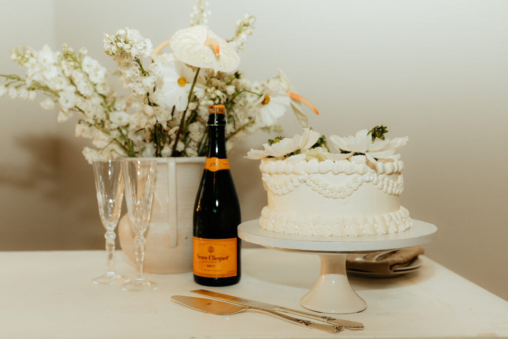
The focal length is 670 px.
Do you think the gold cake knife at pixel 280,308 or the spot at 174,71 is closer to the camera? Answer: the gold cake knife at pixel 280,308
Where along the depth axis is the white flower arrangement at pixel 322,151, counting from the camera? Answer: 108 cm
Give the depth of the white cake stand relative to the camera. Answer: 107 cm
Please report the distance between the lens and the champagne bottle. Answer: 118 cm
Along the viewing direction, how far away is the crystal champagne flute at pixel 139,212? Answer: 116 cm
